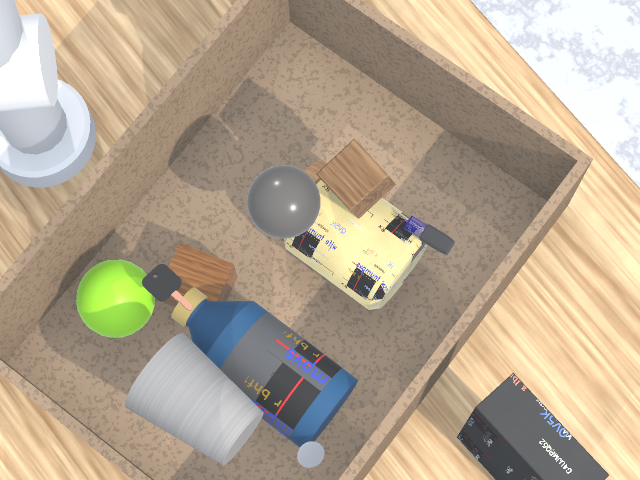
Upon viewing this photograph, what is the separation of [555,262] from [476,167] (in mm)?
105

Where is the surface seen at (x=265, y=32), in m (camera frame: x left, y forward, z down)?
(0.047, 1.142, -0.177)

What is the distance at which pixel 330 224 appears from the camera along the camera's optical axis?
3.440ft

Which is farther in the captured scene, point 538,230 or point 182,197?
point 182,197

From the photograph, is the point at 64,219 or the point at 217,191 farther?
the point at 217,191

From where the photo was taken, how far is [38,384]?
3.599 feet

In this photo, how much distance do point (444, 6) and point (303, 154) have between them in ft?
0.613

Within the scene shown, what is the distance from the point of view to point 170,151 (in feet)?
3.688

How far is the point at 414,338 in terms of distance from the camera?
3.615 ft

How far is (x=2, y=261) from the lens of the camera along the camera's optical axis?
1129 millimetres

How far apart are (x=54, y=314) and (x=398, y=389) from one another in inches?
11.50

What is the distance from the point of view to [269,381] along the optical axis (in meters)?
1.007

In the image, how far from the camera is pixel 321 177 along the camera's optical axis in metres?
1.018

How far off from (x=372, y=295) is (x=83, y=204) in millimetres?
235

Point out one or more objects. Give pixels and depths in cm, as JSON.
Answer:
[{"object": "jar", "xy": [358, 247], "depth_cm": 104.3}, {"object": "plug", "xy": [430, 235], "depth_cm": 103.7}]

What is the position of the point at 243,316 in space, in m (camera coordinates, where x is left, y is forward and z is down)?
(0.058, 1.022, 0.058)

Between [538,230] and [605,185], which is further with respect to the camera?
[605,185]

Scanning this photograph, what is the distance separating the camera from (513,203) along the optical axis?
1132mm
